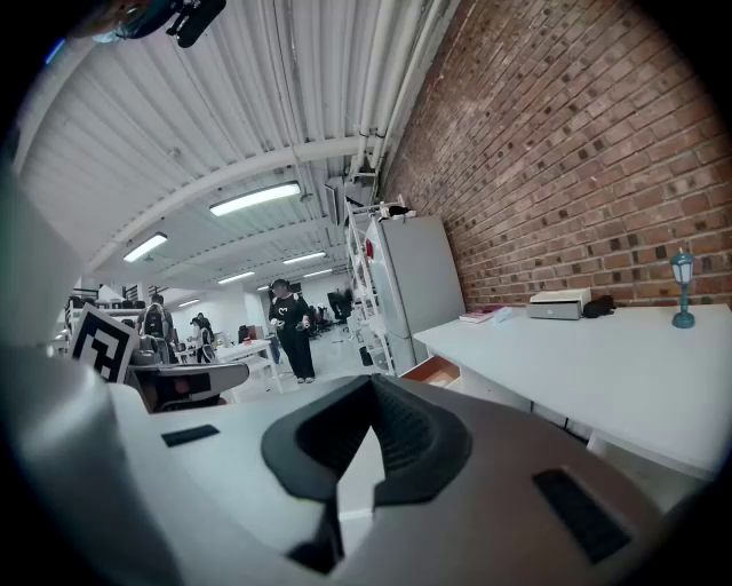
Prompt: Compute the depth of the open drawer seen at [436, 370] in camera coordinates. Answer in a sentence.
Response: From where the picture was taken, the open drawer seen at [436, 370] is about 90.2 centimeters away.

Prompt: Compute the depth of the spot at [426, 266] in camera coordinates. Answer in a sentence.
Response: From where the picture was taken, the spot at [426, 266] is about 117.6 centimeters away.

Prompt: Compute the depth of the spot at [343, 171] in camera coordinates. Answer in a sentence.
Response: From where the picture was taken, the spot at [343, 171] is about 227.4 centimeters away.

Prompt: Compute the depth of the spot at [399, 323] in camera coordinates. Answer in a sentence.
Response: From where the picture was taken, the spot at [399, 323] is about 112.9 centimeters away.

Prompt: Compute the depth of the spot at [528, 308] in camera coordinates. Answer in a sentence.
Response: From where the picture was taken, the spot at [528, 308] is about 59.5 centimeters away.

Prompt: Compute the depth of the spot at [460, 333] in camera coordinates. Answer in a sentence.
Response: From where the picture was taken, the spot at [460, 333] is about 74.7 centimeters away.

